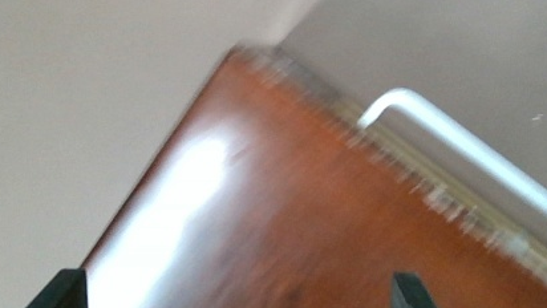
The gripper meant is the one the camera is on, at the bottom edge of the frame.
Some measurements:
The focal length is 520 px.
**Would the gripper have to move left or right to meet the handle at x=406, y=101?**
Right

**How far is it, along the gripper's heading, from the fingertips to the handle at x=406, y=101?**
329 mm

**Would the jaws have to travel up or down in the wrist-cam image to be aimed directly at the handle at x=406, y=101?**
Up

